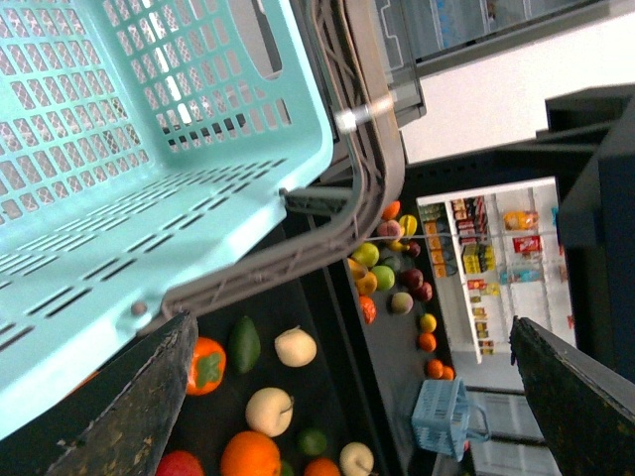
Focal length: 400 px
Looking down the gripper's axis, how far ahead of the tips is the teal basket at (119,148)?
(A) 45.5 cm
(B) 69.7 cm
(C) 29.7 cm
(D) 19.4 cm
C
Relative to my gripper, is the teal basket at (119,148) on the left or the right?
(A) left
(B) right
A
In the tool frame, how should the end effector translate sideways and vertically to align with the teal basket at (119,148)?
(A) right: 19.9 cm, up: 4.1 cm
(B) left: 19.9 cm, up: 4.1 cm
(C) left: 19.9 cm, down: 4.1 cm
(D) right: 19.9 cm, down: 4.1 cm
C
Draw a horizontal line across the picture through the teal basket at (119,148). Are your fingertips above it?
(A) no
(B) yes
A
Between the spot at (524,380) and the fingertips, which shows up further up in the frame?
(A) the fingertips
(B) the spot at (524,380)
A
